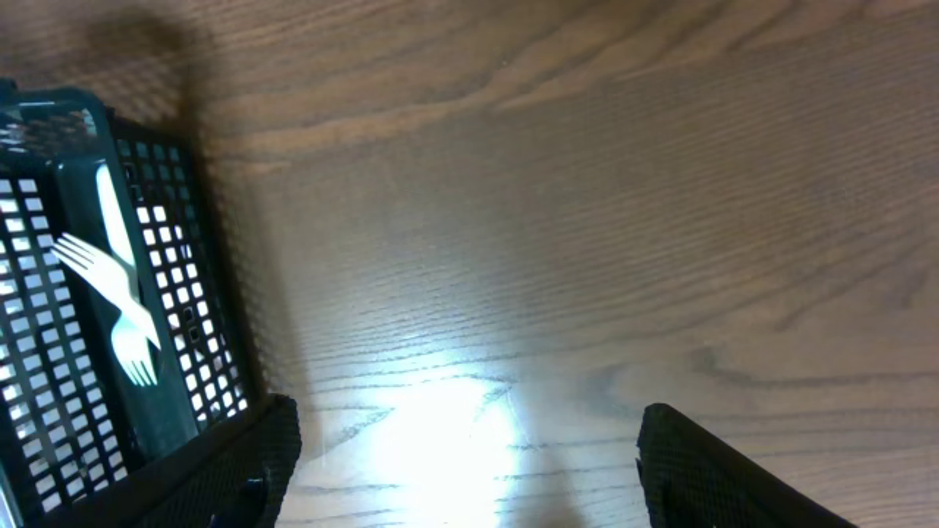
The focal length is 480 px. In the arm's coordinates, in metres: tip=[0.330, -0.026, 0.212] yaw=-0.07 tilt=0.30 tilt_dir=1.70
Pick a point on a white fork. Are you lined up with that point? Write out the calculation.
White fork: at (79, 255)
Where the gripper would land: (487, 271)
Offset right in the image ≈ -0.274 m
Offset up in the image ≈ 0.008 m
Image right, in the arm's axes = (cos(yaw), sin(yaw)) = (cos(-0.07), sin(-0.07)) = (0.998, -0.070)
Image up, in the arm's axes = (-sin(yaw), cos(yaw)) = (0.070, 0.998)
Move = offset right × image right + offset up × image up = -0.274 × (0.998, -0.070) + 0.008 × (0.070, 0.998) = (-0.273, 0.027) m
Goal = tip + move = (0.330, -0.026) + (-0.273, 0.027) = (0.057, 0.001) m
Distance to move = √((-0.273)² + 0.027²) = 0.274 m
Lined up (within 0.02 m)? 0.274 ≥ 0.02, so no
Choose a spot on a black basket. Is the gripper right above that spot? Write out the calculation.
Black basket: at (90, 426)
Where the gripper would land: (487, 271)
Offset right in the image ≈ -0.269 m
Offset up in the image ≈ -0.108 m
Image right, in the arm's axes = (cos(yaw), sin(yaw)) = (cos(-0.07), sin(-0.07)) = (0.998, -0.070)
Image up, in the arm's axes = (-sin(yaw), cos(yaw)) = (0.070, 0.998)
Move = offset right × image right + offset up × image up = -0.269 × (0.998, -0.070) + (-0.108) × (0.070, 0.998) = (-0.276, -0.089) m
Goal = tip + move = (0.330, -0.026) + (-0.276, -0.089) = (0.054, -0.115) m
Distance to move = √((-0.276)² + (-0.089)²) = 0.290 m
Lined up (within 0.02 m)? 0.290 ≥ 0.02, so no
